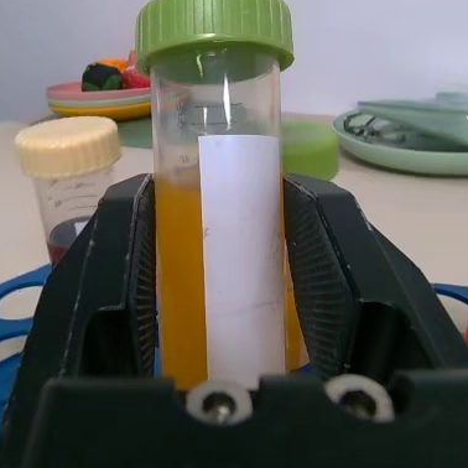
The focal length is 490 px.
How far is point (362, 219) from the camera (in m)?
0.078
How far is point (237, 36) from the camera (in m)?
0.089
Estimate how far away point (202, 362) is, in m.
0.098
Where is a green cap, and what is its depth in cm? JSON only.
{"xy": [199, 15], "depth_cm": 8.9}
